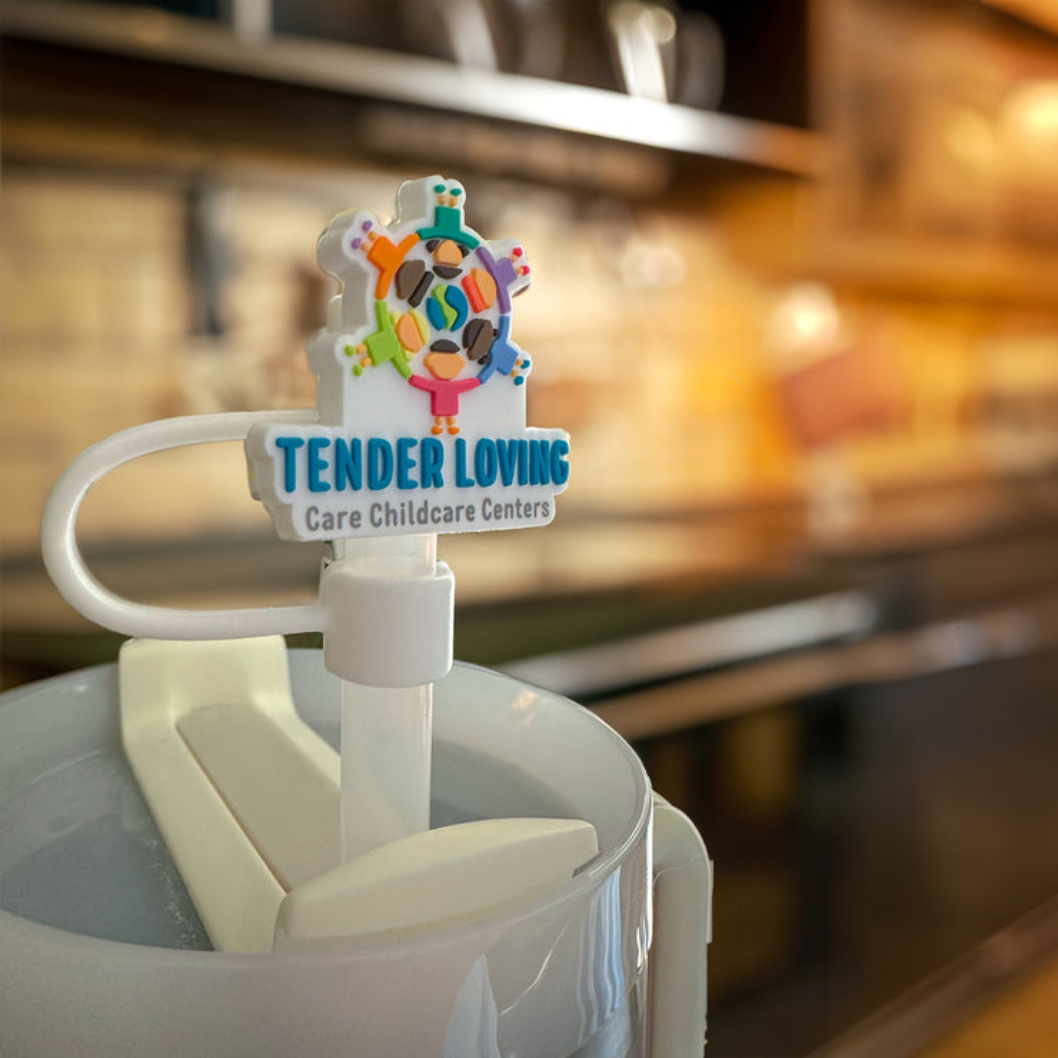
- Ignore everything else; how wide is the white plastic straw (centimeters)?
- 1.0 cm
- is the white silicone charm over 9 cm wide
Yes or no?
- no
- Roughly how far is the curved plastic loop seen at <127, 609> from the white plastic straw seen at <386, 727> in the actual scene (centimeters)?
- 3.6 cm
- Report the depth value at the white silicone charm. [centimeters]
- 17.1 cm
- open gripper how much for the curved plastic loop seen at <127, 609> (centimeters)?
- 2.5 cm
